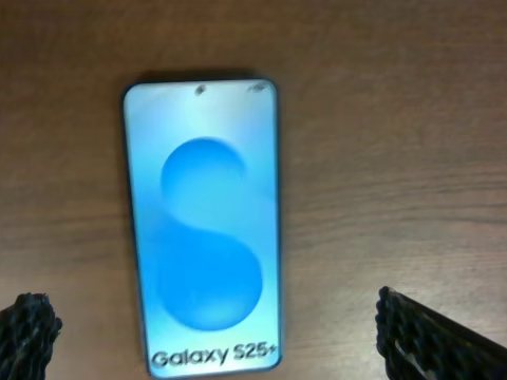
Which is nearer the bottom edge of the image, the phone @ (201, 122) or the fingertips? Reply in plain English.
The fingertips are nearer the bottom of the image than the phone @ (201, 122).
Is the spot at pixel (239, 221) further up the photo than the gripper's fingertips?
Yes.
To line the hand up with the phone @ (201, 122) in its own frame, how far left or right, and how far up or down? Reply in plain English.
You'd move 0.8 centimetres to the left and 2.9 centimetres up.
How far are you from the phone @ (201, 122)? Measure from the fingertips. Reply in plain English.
I estimate 9.6 centimetres.
